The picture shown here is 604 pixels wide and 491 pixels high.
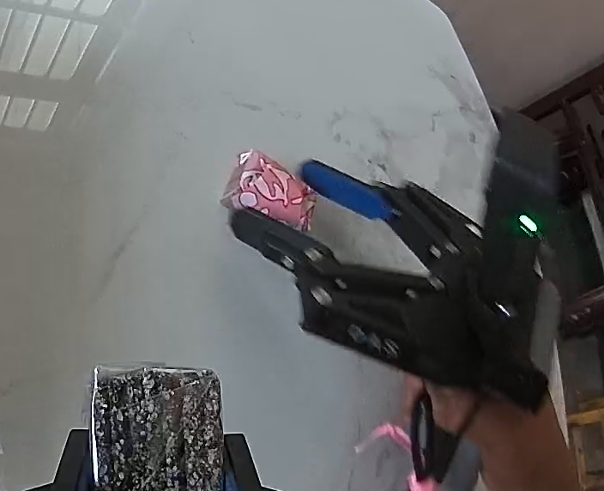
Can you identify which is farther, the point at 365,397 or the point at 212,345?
the point at 365,397

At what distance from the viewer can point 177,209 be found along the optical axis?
26.1cm

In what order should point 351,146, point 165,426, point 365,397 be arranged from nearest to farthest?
1. point 165,426
2. point 365,397
3. point 351,146

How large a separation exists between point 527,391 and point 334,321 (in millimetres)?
94

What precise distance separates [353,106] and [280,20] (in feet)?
0.292

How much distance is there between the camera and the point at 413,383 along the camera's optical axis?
28.2 centimetres

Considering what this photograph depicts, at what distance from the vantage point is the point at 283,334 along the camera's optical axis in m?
0.276

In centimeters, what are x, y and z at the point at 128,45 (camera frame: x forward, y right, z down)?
(28.6, -9.6, -12.2)

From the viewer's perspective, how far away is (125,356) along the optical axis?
0.213 meters

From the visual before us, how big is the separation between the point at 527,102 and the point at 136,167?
7.085ft

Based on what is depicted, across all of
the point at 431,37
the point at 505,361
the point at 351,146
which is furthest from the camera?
the point at 431,37

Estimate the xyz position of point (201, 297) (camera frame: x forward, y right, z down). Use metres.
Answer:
(0.250, -0.048, 0.025)

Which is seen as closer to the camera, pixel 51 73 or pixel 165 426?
pixel 165 426

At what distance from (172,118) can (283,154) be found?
0.255 feet

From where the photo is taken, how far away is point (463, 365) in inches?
8.46

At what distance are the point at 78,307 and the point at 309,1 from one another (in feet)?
1.195

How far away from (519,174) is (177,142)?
17.9 centimetres

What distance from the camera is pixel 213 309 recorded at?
0.253m

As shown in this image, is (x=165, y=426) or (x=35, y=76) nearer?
(x=165, y=426)

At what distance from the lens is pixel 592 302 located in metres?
1.695

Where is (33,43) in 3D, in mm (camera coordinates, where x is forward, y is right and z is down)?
(243, -136, -114)

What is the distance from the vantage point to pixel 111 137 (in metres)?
0.251

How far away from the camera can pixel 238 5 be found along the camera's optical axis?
14.74 inches
